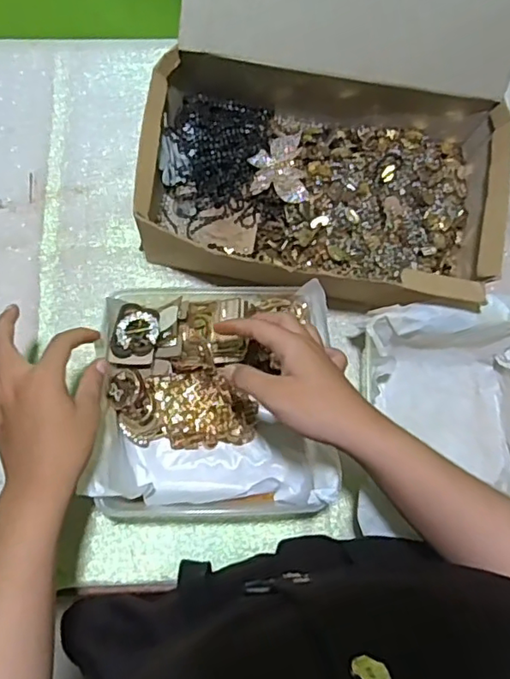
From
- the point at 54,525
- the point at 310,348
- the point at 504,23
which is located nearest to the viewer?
the point at 54,525

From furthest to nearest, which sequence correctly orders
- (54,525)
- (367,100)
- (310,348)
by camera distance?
1. (367,100)
2. (310,348)
3. (54,525)

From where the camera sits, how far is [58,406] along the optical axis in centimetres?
40.3

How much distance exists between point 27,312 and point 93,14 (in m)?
0.33

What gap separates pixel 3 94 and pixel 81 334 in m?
0.36

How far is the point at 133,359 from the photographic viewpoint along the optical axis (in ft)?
1.67

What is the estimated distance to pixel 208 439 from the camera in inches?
20.84

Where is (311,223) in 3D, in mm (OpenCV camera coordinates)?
(57, -118, 570)

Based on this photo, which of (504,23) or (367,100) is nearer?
(504,23)

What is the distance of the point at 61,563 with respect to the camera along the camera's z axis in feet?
1.70

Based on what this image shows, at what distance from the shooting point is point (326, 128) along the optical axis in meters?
0.62

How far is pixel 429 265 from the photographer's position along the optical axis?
0.57 m

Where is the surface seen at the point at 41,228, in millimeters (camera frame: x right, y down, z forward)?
(-226, -118, 588)

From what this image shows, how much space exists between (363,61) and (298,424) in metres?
0.36

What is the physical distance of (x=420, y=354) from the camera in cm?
58.5

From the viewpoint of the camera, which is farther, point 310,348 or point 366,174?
point 366,174

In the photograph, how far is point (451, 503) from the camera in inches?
14.75

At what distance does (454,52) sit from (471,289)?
0.748ft

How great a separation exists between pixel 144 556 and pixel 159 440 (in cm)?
10.2

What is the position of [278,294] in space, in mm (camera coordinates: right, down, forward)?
(21, -43, 533)

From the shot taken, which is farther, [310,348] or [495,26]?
[495,26]

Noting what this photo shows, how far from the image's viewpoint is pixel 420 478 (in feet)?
1.25

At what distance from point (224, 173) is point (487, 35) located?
0.27 metres
